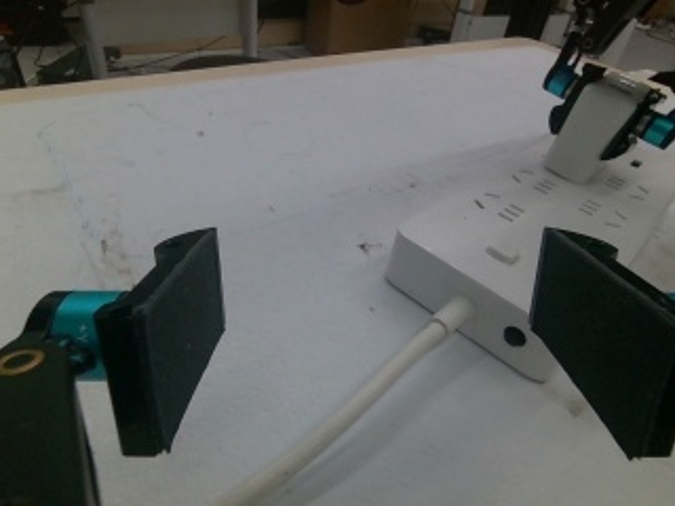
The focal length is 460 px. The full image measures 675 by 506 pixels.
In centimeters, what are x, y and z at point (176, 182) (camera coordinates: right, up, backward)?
(-9.4, 4.1, -26.7)

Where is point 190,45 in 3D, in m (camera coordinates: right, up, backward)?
(-0.689, 0.978, -2.144)

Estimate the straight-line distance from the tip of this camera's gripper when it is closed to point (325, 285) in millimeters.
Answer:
102

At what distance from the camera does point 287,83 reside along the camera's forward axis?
41.1 cm

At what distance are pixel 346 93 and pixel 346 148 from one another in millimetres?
105

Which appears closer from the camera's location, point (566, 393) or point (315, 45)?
point (566, 393)

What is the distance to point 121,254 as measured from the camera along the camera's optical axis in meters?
0.21

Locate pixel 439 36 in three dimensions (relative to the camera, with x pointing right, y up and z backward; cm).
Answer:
(66.3, 140.2, -295.6)

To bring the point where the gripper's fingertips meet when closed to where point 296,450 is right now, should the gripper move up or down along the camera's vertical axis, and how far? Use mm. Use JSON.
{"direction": "down", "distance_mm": 56}

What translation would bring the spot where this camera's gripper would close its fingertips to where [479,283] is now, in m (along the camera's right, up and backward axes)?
(0.047, -0.005, -0.069)

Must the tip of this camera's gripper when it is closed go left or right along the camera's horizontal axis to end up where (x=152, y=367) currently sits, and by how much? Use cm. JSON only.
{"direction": "left", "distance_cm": 3.8}

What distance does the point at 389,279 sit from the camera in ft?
0.72

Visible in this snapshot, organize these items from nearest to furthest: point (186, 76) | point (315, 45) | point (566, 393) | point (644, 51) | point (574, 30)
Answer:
point (566, 393) < point (574, 30) < point (186, 76) < point (315, 45) < point (644, 51)

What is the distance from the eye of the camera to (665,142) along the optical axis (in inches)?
9.21

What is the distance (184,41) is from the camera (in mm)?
2113

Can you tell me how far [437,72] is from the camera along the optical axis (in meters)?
0.48

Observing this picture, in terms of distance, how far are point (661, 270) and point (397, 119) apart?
0.21 m

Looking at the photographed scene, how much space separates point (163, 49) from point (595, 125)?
7.645 feet

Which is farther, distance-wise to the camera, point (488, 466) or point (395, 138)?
point (395, 138)

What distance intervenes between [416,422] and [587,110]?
0.19 metres

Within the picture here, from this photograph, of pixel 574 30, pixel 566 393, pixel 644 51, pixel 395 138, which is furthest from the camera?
pixel 644 51

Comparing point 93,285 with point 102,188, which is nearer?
point 93,285

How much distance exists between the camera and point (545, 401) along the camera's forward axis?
0.18 meters

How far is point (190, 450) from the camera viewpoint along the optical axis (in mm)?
149

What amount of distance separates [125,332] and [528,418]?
0.508 ft

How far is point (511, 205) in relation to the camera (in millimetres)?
232

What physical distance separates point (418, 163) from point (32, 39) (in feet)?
8.31
